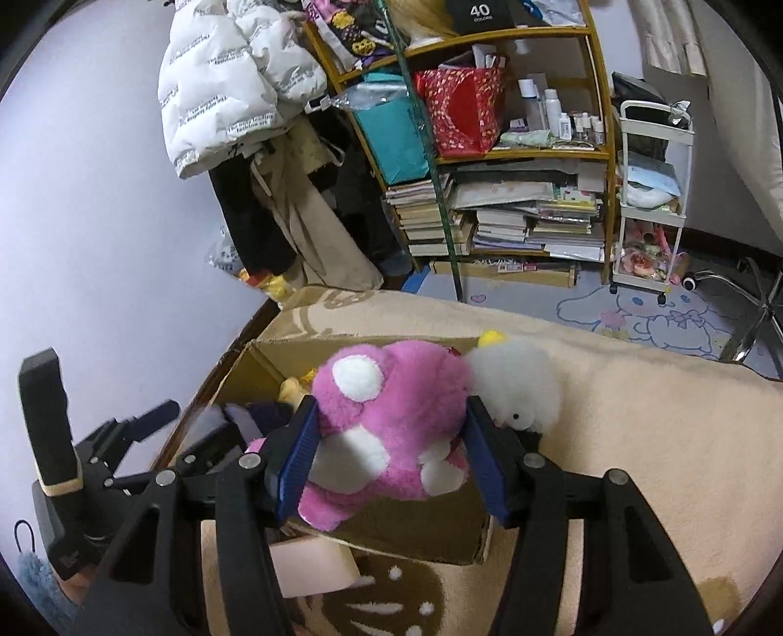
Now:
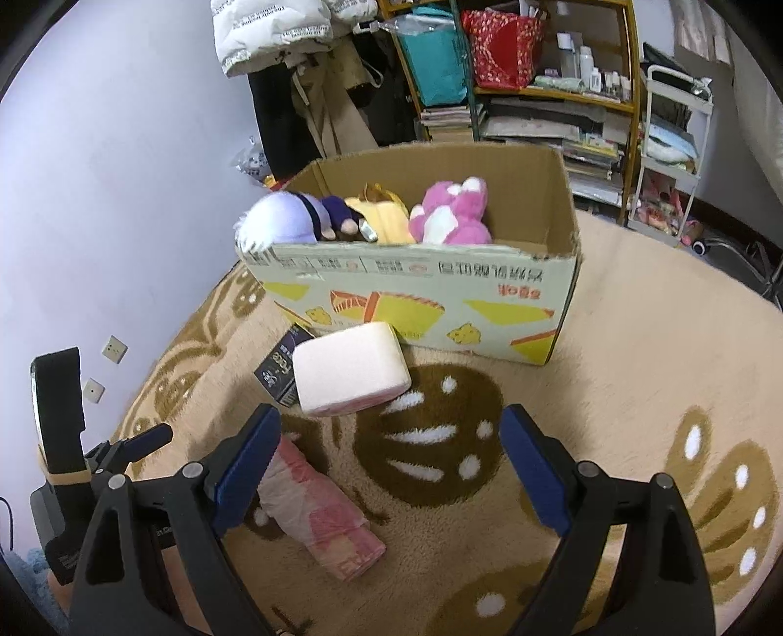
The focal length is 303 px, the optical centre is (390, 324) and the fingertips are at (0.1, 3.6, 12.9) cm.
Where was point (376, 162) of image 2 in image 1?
[305, 349]
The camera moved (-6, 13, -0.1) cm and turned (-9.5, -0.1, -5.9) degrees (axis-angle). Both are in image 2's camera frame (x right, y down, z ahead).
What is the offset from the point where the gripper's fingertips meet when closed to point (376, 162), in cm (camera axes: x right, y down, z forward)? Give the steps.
Match in image 1: (305, 349)
Lens distortion: too large to triangulate
Estimated depth ≈ 26.4 cm
Right of the camera ≈ -1.4 cm
Down from the camera ≈ -15.8 cm
From the fingertips = (right, down, depth) − fingertips = (-1.4, -15.8, 26.4) − (0.1, 3.6, 12.9) = (-1.5, -19.4, 13.5) cm
If I closed now, would that point be between the fingertips? no
